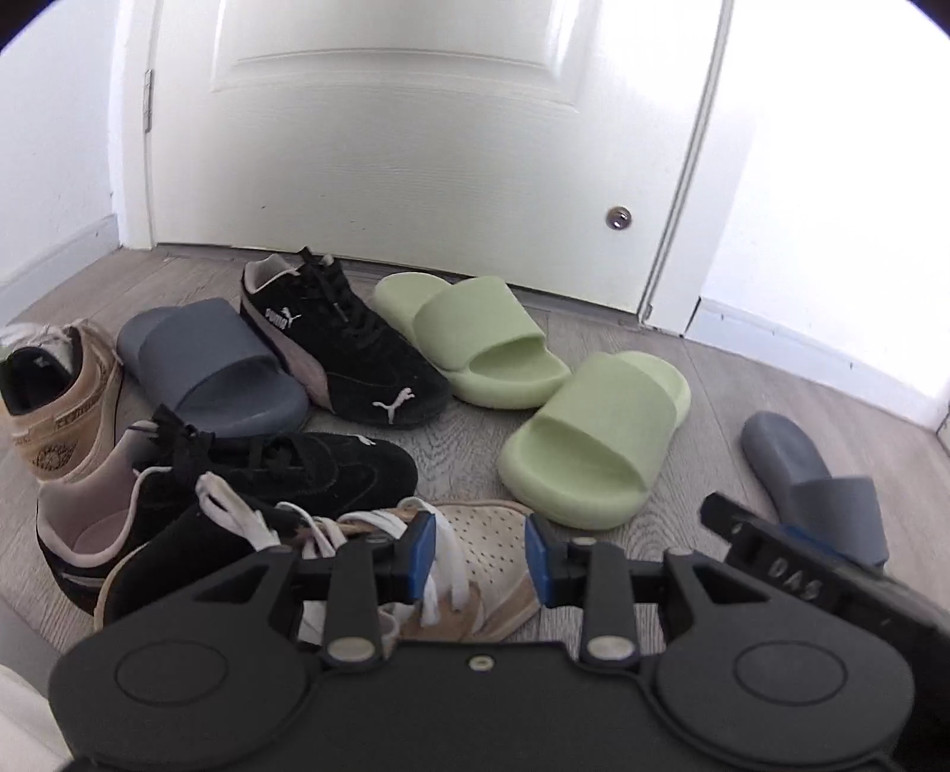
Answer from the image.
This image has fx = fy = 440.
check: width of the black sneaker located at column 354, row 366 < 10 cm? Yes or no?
Yes
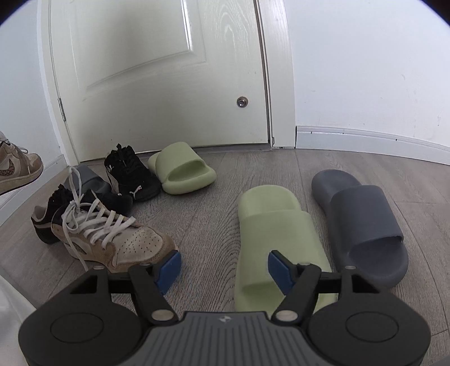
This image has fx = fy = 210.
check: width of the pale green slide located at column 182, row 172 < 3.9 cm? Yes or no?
No
